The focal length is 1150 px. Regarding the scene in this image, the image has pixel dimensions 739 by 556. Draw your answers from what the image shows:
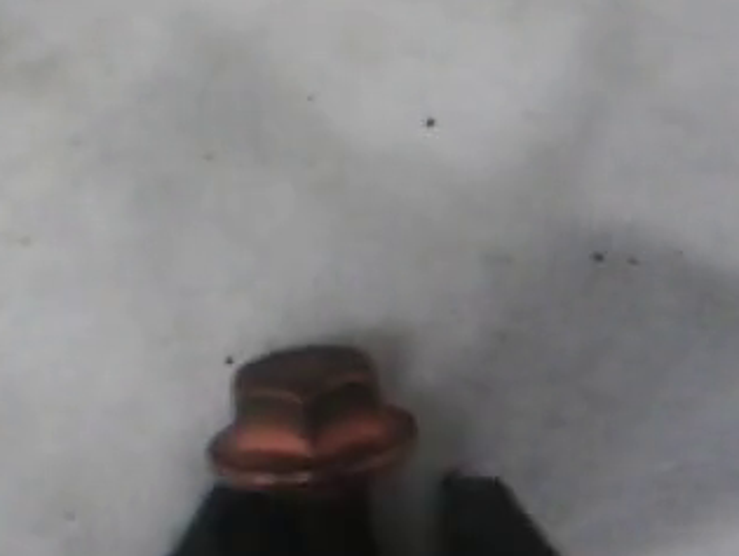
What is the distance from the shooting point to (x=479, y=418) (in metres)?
0.127

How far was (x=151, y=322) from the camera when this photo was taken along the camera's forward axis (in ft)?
0.398

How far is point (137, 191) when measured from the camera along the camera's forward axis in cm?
11.9

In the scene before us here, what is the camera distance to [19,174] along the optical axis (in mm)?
118

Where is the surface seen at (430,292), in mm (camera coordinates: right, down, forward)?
(7, 2, 125)

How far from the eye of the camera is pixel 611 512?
5.15 inches

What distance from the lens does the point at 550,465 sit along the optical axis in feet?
0.423

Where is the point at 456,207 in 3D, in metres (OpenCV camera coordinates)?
(0.009, -0.008, 0.124)

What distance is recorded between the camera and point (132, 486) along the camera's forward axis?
0.123 m

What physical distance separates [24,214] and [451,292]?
4.6 cm

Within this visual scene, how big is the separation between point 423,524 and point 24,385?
45 millimetres

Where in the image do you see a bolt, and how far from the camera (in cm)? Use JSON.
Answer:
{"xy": [315, 421], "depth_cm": 11.0}

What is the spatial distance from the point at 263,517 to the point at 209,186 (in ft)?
0.114

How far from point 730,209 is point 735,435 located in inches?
1.00

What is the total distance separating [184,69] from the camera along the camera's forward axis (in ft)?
0.388
